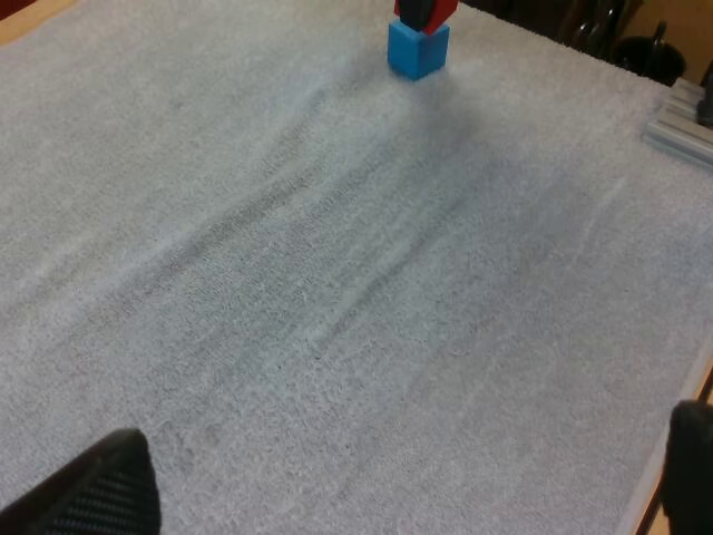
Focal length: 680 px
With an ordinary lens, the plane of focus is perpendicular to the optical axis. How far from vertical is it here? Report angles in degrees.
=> 52
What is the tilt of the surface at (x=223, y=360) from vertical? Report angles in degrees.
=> 90
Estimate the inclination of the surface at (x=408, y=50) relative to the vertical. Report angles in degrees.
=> 0
